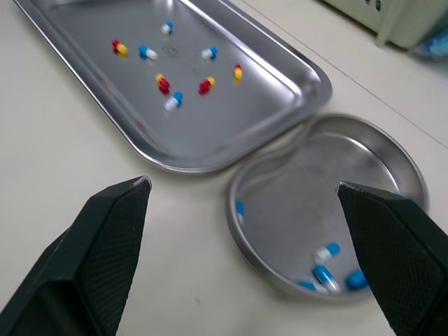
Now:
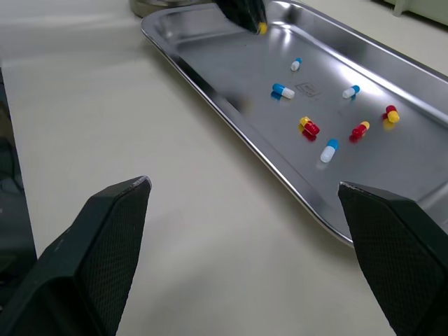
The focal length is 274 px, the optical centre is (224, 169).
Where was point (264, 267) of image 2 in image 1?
[102, 184]
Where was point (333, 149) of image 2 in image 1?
[176, 100]
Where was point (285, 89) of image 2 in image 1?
[147, 51]
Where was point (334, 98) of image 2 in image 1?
[195, 58]
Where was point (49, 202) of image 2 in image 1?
out of view
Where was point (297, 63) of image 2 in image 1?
[167, 27]
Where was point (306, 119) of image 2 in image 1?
[160, 76]
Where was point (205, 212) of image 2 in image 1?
[59, 150]
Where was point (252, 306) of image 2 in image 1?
hidden
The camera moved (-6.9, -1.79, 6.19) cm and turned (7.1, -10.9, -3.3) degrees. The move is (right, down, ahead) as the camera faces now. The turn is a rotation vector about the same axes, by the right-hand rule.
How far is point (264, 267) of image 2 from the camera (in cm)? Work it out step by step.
In image 1: (102, 184)
Lens distortion: small
Without the rotation = (102, 184) rotated by (-7.1, 10.9, 3.3) degrees = (158, 211)
Shift in x = 158 − 264 = -106 px
Pixels from centre = 158 − 224 = -66 px
Depth = (focal length × move right − pixels from centre × move ahead) / shift = (274 × (-6.9) − (-66) × 6.19) / (-106) = (-1890.6 − (-408.54)) / (-106) = -1482.06 / (-106) = 14.0 cm
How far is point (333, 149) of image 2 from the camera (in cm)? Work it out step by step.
In image 1: (176, 100)
Lens distortion: small
Without the rotation = (176, 100) rotated by (-7.1, 10.9, 3.3) degrees = (232, 135)
Shift in x = 232 − 333 = -101 px
Pixels from centre = 232 − 224 = 8 px
Depth = (focal length × move right − pixels from centre × move ahead) / shift = (274 × (-6.9) − 8 × 6.19) / (-101) = (-1890.6 − 49.52) / (-101) = -1940.12 / (-101) = 19.2 cm
